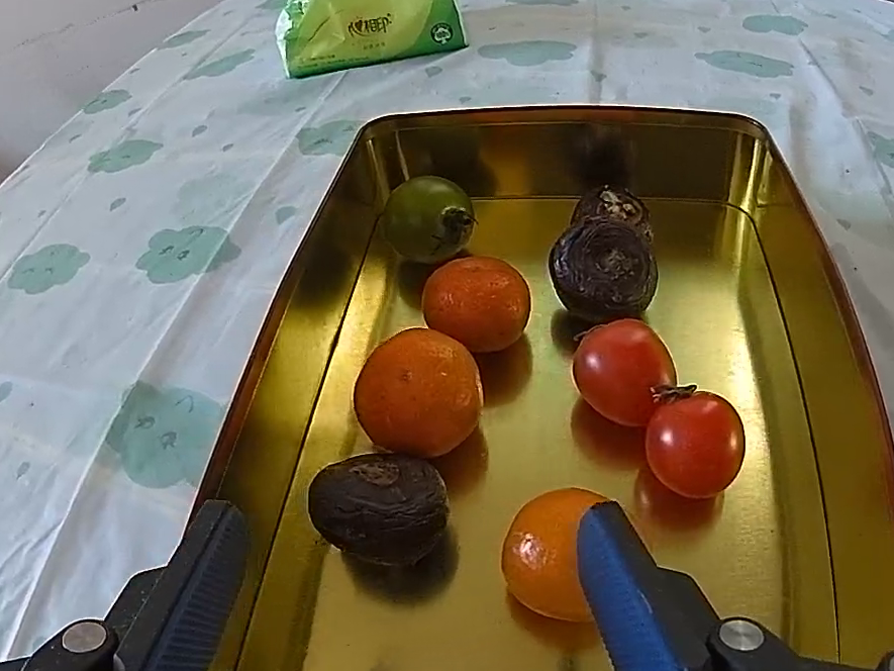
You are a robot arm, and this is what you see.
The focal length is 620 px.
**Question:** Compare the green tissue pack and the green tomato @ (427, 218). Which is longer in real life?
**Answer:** green tissue pack

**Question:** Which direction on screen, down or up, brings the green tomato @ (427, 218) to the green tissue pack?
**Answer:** up

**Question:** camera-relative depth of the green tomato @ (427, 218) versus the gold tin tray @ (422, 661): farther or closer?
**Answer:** farther

